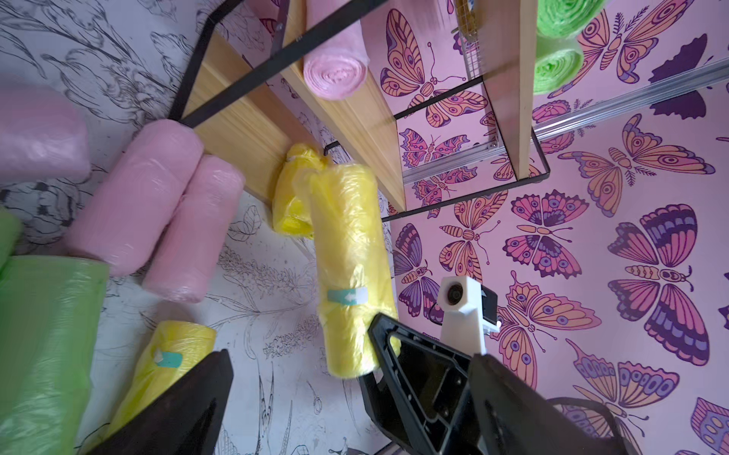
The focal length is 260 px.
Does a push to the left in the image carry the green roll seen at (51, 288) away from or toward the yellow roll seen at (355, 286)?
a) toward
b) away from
b
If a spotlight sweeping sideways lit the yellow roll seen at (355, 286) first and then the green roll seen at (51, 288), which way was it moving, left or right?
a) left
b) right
a
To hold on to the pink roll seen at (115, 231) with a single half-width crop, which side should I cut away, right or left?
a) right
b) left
a
